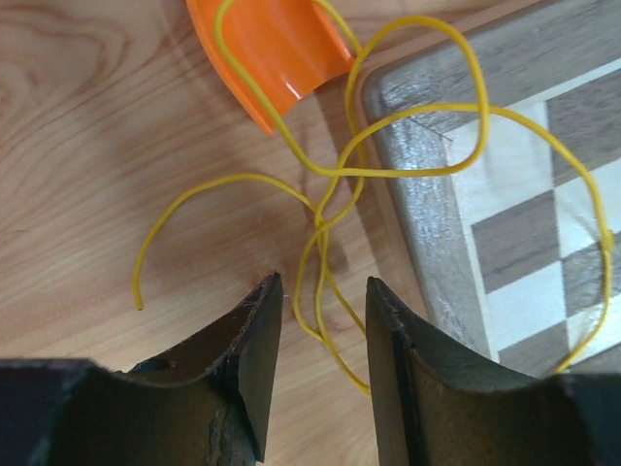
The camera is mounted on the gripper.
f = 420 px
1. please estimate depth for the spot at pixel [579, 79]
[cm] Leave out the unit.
12.0
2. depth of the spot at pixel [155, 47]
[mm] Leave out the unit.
118
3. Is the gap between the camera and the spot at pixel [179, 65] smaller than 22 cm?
yes
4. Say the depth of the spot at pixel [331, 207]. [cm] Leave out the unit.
14.9
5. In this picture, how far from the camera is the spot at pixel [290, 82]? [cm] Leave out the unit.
11.8
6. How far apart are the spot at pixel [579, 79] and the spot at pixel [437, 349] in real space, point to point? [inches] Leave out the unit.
3.7
